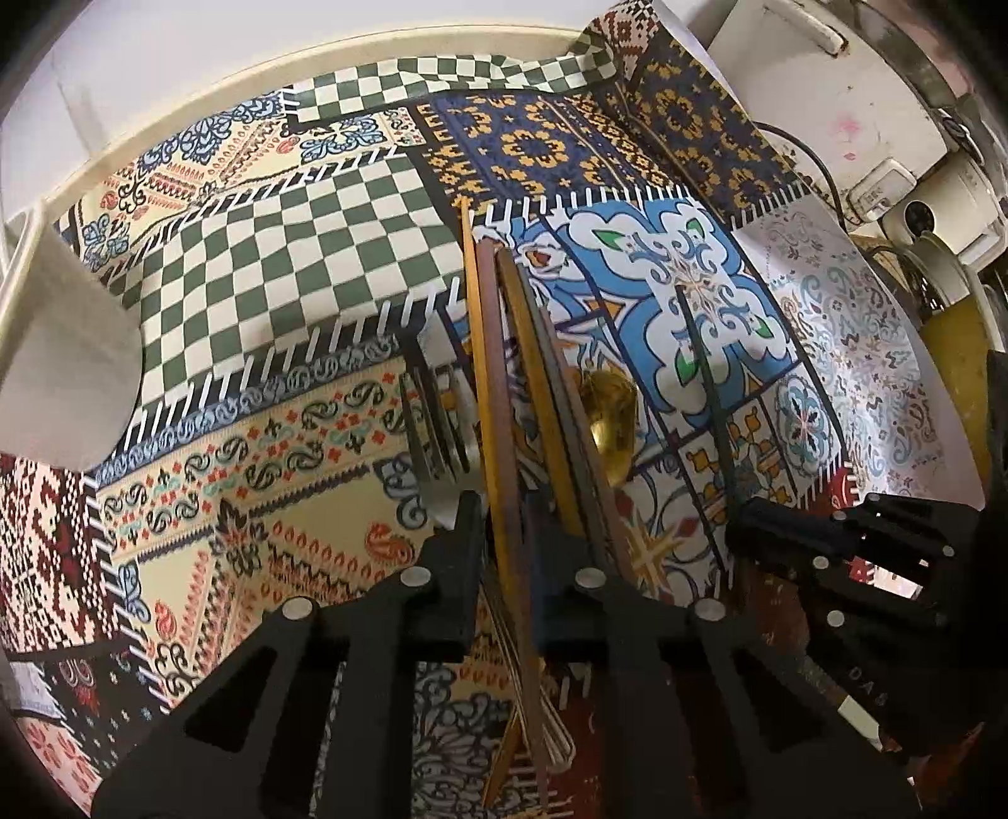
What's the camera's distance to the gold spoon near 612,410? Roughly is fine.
The depth is 14 cm.

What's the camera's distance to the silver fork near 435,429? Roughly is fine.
The depth is 14 cm.

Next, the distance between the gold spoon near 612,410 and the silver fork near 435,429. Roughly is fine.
7 cm or so.

